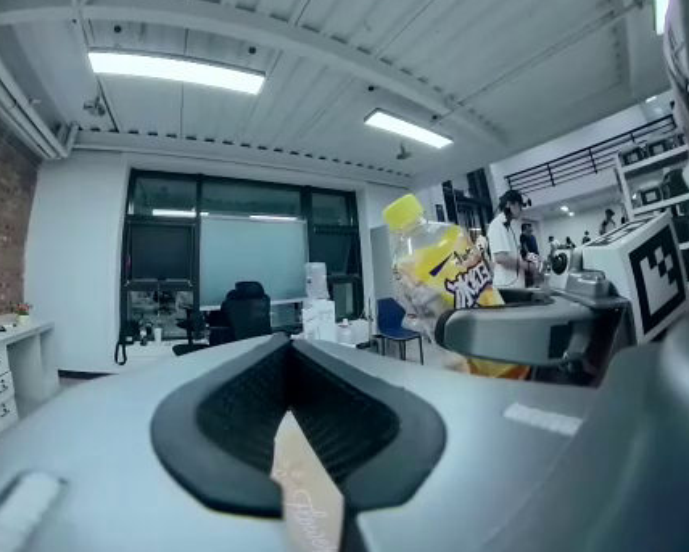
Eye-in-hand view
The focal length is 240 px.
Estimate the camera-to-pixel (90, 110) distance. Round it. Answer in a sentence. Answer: Pixel (90, 110) is at a depth of 0.9 meters.
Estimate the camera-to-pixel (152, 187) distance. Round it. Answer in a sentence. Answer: Pixel (152, 187) is at a depth of 2.4 meters.
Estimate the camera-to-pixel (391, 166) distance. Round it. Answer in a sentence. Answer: Pixel (391, 166) is at a depth of 4.1 meters.
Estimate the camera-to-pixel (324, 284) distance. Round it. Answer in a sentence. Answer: Pixel (324, 284) is at a depth of 3.2 meters.
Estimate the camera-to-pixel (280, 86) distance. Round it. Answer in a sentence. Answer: Pixel (280, 86) is at a depth of 1.7 meters.
